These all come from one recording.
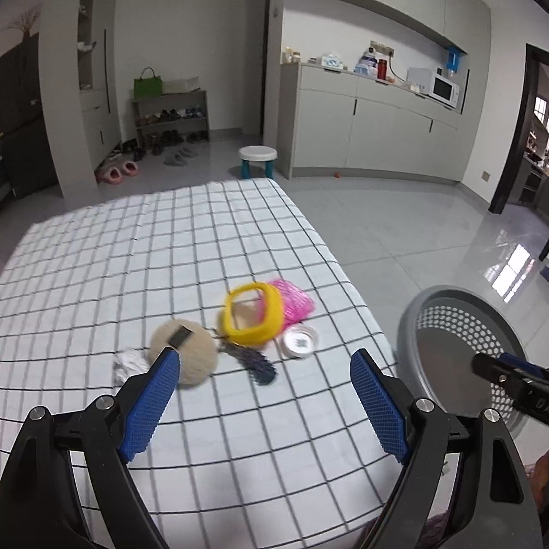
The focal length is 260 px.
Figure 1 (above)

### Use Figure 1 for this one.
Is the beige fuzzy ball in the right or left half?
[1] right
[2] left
2

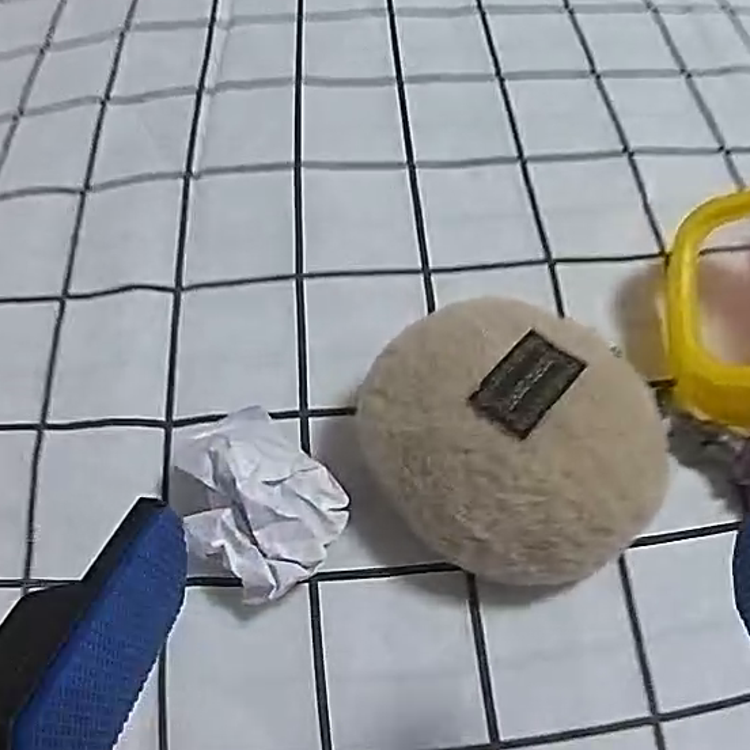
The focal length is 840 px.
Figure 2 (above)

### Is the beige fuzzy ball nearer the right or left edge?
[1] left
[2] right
2

